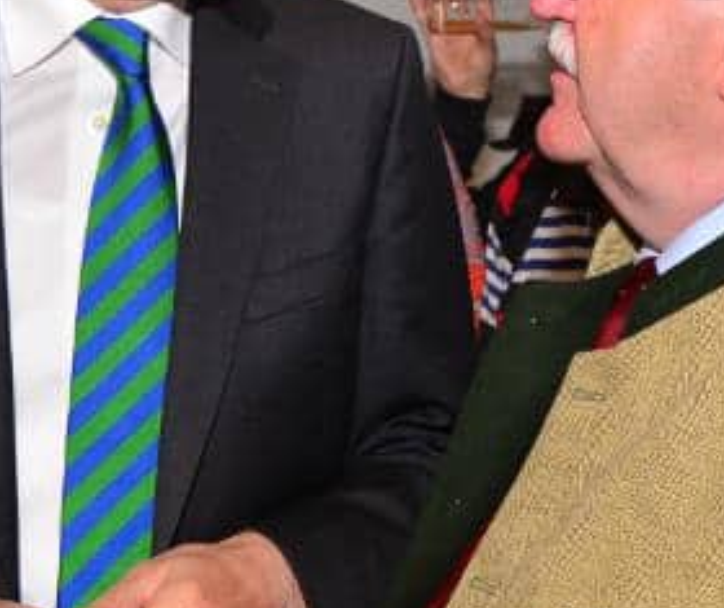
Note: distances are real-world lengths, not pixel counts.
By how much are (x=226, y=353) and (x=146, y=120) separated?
0.23 meters

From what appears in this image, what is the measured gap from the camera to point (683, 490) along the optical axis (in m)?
1.33

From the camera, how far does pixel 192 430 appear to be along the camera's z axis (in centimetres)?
157

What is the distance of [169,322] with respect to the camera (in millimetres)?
1599

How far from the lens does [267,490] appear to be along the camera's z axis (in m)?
1.64

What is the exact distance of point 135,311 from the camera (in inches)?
62.6

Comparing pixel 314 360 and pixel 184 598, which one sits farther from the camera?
pixel 314 360

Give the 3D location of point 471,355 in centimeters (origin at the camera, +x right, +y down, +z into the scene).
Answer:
(11, 5, 178)

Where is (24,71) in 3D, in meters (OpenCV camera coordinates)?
(-0.31, -0.21, 1.67)

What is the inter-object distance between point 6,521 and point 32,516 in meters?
0.04

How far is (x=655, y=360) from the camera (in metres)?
1.42

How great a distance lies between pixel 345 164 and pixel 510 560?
434 mm

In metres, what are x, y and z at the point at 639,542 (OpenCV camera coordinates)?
(0.20, 0.17, 1.33)

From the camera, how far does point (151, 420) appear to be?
1.57 meters

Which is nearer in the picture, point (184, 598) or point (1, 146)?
point (184, 598)

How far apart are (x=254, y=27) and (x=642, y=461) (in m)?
0.62

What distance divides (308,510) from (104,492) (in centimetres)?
18

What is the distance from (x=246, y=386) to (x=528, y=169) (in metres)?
1.32

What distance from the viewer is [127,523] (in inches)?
61.4

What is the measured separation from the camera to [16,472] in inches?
61.2
